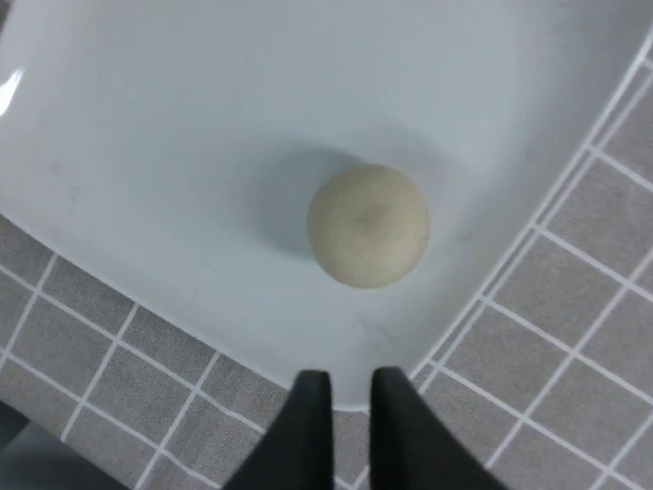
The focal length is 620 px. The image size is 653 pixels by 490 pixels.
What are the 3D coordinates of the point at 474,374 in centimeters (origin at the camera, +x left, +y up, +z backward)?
(-7.1, -6.2, -29.7)

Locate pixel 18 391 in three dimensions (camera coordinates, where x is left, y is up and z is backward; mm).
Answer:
(169, -80, -337)

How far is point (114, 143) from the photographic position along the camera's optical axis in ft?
0.968

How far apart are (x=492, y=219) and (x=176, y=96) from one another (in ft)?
0.503

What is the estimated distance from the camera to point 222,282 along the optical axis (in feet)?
0.979

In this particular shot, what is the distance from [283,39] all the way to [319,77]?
2.3cm

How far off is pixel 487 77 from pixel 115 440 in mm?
263

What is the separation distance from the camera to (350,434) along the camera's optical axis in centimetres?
30.9

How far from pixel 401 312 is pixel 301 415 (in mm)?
190

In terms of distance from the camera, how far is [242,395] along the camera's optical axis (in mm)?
315

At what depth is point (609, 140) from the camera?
0.269 metres

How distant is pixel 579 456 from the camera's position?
0.296m

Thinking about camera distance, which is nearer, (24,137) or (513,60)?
(513,60)

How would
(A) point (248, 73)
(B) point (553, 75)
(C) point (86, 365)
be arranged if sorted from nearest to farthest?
(B) point (553, 75) < (A) point (248, 73) < (C) point (86, 365)

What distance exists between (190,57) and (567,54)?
16.1cm

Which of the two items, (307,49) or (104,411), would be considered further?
(104,411)

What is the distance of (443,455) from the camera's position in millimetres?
85

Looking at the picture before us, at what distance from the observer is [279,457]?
0.085m

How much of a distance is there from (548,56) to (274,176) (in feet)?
0.414

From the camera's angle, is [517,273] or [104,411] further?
[104,411]

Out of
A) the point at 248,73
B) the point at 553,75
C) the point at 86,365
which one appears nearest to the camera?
the point at 553,75

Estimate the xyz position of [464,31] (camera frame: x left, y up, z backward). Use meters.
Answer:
(-0.057, 0.088, -0.258)

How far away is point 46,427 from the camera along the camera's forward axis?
339 mm
